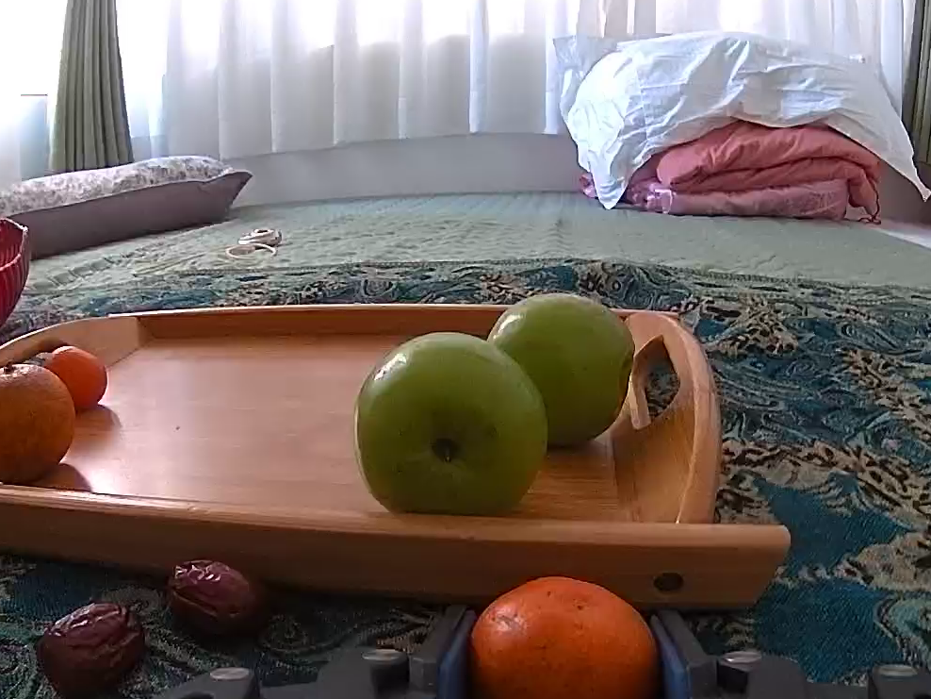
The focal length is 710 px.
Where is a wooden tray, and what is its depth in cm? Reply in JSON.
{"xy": [219, 441], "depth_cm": 27.2}
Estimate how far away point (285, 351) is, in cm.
38.5
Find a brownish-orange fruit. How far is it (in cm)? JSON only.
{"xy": [19, 411], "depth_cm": 21.1}
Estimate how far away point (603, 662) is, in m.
0.114
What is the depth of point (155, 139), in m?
1.558
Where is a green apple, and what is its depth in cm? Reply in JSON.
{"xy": [449, 428], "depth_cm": 18.7}
